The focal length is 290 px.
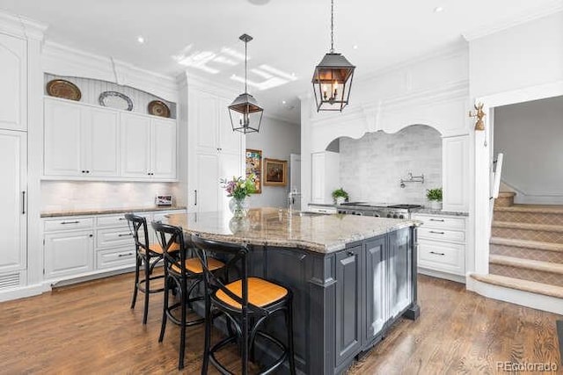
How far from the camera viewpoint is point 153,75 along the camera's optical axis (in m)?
4.75

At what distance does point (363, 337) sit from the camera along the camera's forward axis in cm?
209

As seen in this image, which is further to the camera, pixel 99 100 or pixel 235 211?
pixel 99 100

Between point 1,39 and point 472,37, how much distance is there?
5.52m

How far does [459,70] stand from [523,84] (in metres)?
0.89

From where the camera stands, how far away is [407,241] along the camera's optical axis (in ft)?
8.93

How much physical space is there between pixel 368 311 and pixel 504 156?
5015 mm

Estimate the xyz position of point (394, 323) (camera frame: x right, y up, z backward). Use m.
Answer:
(1.04, -1.26, -2.68)

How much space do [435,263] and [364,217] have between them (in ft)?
6.04

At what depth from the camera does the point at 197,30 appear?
3494mm

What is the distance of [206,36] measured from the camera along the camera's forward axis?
3635 millimetres

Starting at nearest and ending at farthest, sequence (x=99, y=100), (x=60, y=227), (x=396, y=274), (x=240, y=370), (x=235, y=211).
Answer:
(x=240, y=370)
(x=396, y=274)
(x=235, y=211)
(x=60, y=227)
(x=99, y=100)

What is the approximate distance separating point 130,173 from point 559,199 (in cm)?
700

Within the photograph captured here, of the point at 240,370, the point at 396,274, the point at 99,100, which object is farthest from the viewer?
the point at 99,100

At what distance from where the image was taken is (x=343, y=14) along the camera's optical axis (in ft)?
10.3

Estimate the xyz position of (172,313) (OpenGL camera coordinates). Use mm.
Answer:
(-1118, -1294, -2984)

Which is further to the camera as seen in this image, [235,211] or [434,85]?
[434,85]

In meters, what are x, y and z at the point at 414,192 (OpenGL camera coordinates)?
(2.26, -0.09, -4.91)

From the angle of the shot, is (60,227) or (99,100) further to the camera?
(99,100)

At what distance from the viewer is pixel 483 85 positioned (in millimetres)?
3500

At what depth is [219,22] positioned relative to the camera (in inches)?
130

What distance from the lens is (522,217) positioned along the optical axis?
4.04 metres

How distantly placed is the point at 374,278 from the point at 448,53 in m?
3.52
